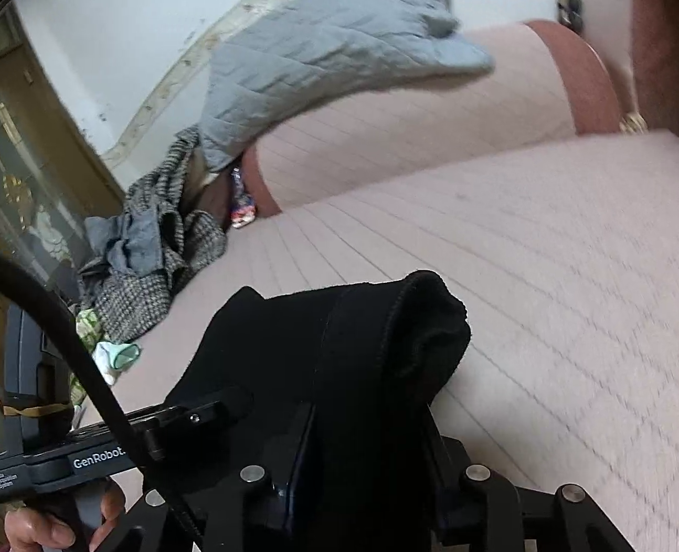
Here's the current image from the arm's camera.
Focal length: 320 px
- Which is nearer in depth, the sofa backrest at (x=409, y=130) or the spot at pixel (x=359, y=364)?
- The spot at pixel (x=359, y=364).
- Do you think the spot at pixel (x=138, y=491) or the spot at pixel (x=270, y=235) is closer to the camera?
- The spot at pixel (x=138, y=491).
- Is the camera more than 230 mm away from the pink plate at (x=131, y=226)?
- Not in the image.
